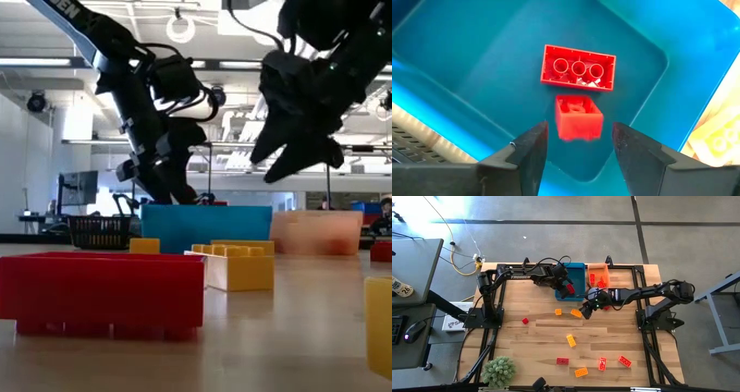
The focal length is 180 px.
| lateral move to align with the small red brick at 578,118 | left by 0.002 meters |
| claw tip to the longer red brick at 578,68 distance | 0.070 meters |
